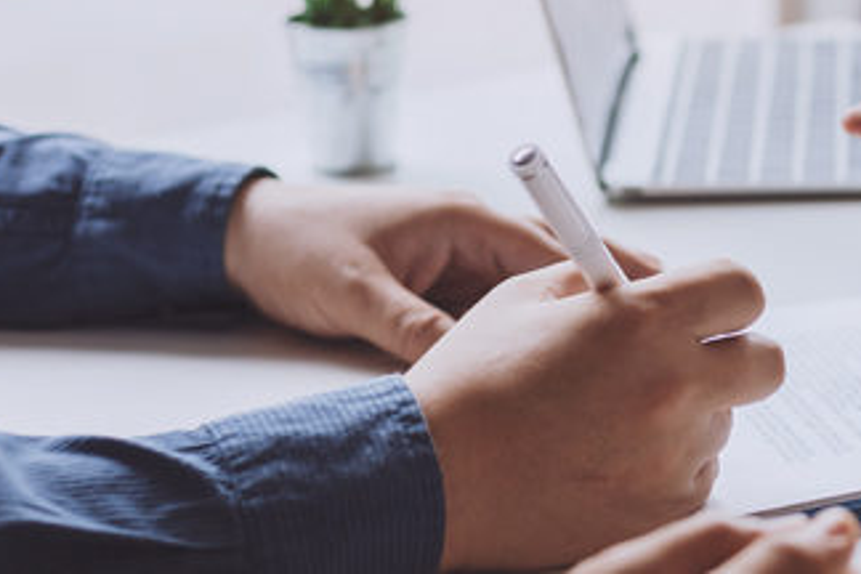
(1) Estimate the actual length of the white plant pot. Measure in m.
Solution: roughly 0.07 m
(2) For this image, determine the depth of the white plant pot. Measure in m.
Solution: roughly 1.40 m
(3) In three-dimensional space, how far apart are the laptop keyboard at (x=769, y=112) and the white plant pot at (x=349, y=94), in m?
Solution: roughly 0.22 m
